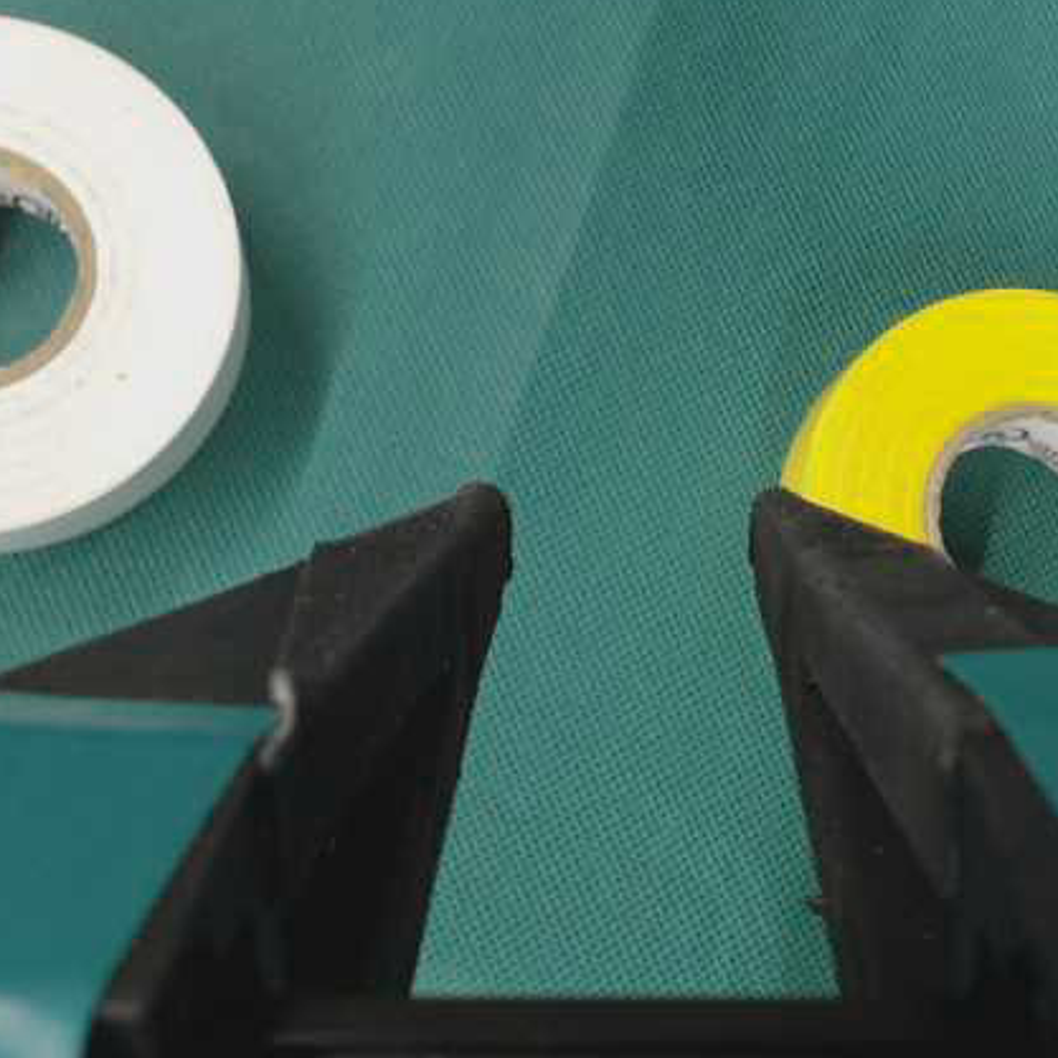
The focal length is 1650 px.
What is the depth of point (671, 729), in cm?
25.4
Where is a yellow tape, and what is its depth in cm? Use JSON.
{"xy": [1051, 376], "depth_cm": 25.7}
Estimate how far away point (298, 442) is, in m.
0.25
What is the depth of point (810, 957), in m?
0.25
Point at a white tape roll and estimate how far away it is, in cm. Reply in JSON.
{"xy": [26, 452], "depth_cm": 22.6}
